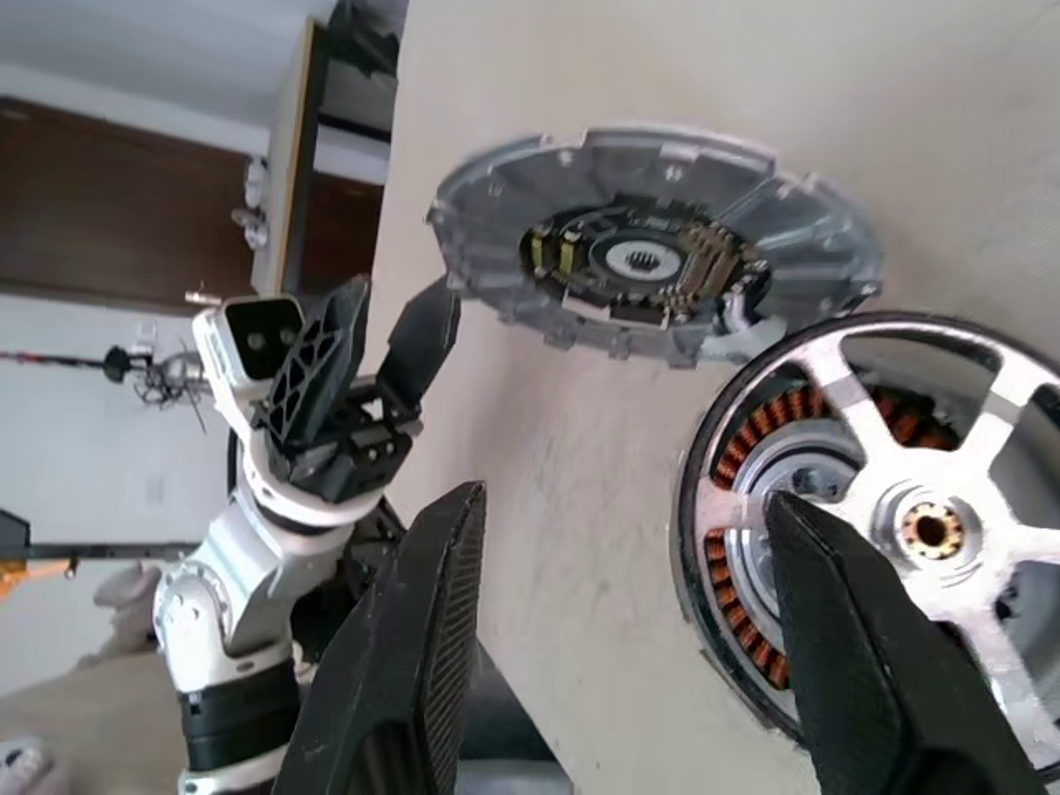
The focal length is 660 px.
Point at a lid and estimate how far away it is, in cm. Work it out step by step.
Location: (664, 244)
Opposite edges: (429, 221), (880, 271)
Span in the image = √((880 − 429)² + (271 − 221)²) = 454 px
True span ≈ 9.2 cm
Depth = focal length × true span / span in the image = 660 × 9.2 / 454 = 13.4 cm
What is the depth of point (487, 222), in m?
0.142
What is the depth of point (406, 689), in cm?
6.3
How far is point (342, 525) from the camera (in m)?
0.297
